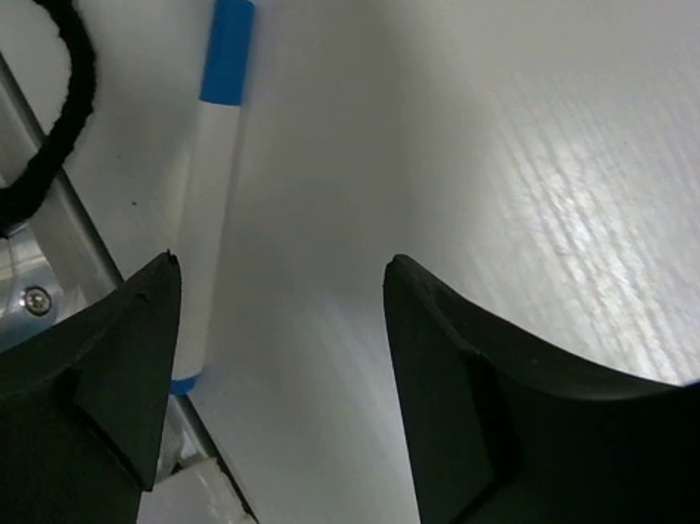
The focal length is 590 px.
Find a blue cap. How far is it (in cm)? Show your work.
Position in the image: (228, 52)
Endpoints: (208, 47), (246, 53)
Span in pixels = sqrt((246 - 208)^2 + (53 - 47)^2) = 38 px
True span: about 1.1 cm
Distance from the camera = focal length * true span / span in pixels = 590 * 1.1 / 38 = 17.1 cm
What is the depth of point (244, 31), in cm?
16.7
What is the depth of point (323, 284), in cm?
17.6
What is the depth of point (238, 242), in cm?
18.0
